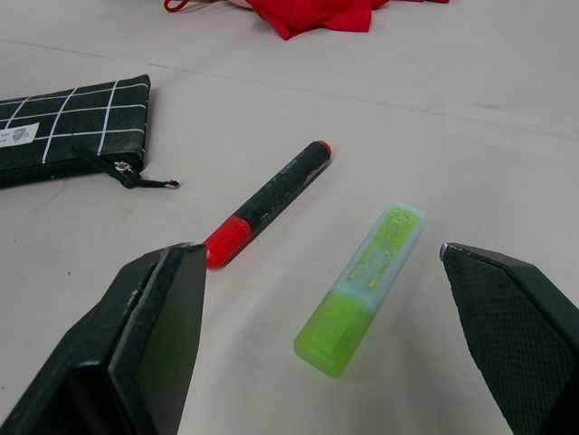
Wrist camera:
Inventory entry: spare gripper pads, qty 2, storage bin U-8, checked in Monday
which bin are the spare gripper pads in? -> The spare gripper pads are in bin U-8.
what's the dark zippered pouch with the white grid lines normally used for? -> It's normally used to hold small items like pens and pencils.
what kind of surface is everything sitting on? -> A plain off-white tabletop
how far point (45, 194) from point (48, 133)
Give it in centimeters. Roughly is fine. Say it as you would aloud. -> Five centimetres
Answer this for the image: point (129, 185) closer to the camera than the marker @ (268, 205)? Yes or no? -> No
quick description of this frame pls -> Two dark gripper fingers frame a black stick with a red cap and a green and clear plastic case on a pale surface, with a dark grid-patterned pouch at left and red fabric at the top.
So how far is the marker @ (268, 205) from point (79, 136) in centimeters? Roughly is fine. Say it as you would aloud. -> Seventeen centimetres
